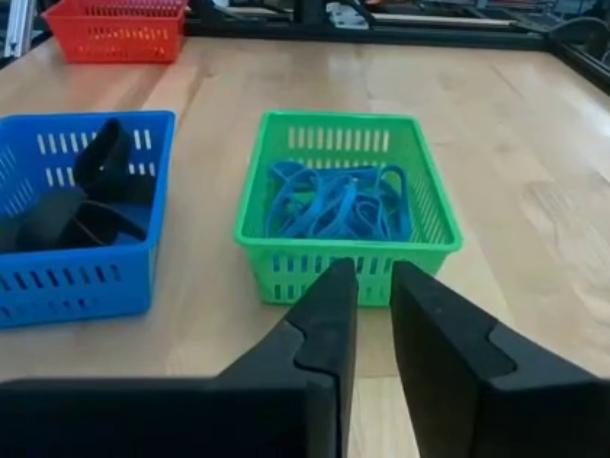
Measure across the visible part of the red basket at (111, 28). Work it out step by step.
True size ≈ 13.8 cm
Opposite edges: (51, 28), (182, 28)
Size in pixels = 182 - 51 = 131 px
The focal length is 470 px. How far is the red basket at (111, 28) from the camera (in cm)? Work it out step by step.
Depth = focal length * true size / size in pixels = 470 * 13.8 / 131 = 49.5 cm
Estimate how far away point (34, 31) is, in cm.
60.2
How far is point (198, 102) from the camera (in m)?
0.47
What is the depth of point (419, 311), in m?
0.08
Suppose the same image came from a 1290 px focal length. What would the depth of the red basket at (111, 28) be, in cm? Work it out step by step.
Depth = focal length * true size / size in pixels = 1290 * 13.8 / 131 = 135.9 cm
